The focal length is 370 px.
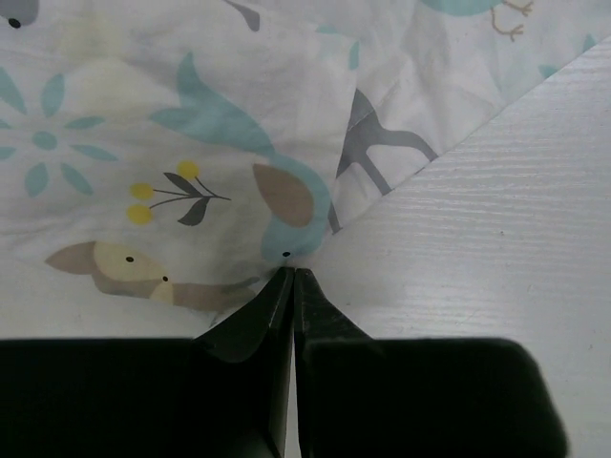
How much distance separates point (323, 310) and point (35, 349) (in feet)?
0.230

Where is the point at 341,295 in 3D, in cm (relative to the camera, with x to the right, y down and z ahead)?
(1.3, 2.4, 14.8)

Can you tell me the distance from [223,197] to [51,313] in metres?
0.103

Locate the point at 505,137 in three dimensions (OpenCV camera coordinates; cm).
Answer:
(6.6, -3.2, 12.5)

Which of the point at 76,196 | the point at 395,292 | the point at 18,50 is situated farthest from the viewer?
the point at 395,292

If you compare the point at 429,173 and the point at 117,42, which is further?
the point at 429,173

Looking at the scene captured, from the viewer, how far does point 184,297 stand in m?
0.150

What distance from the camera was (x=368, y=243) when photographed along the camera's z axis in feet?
0.461

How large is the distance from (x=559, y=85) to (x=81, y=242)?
17.2cm

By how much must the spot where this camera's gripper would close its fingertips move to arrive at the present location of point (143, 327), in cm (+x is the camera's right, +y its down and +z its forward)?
(-6.6, 2.5, 1.3)

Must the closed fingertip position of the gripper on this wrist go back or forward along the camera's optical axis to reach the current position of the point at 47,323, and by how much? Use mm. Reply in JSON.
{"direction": "forward", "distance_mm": 19}

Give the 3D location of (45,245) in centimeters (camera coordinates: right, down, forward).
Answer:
(-9.3, 0.4, 13.1)

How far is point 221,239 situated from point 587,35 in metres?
0.137

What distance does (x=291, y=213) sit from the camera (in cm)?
13.6

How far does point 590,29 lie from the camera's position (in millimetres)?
113

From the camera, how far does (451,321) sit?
0.477ft

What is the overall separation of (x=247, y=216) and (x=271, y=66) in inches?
2.04

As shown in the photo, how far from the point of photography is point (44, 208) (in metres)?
0.123

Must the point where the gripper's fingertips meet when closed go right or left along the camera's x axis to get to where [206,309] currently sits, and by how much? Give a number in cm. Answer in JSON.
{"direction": "left", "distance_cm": 3.6}

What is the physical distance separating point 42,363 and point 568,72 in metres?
0.149

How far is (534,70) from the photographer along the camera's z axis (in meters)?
0.118

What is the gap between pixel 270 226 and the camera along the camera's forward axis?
0.455ft

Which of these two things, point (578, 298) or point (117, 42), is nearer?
point (117, 42)

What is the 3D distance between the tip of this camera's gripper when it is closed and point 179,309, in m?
0.051

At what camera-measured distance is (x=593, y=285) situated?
13.5cm

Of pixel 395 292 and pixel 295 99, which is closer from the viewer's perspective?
pixel 295 99

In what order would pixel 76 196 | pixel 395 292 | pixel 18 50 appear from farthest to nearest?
pixel 395 292 > pixel 76 196 > pixel 18 50
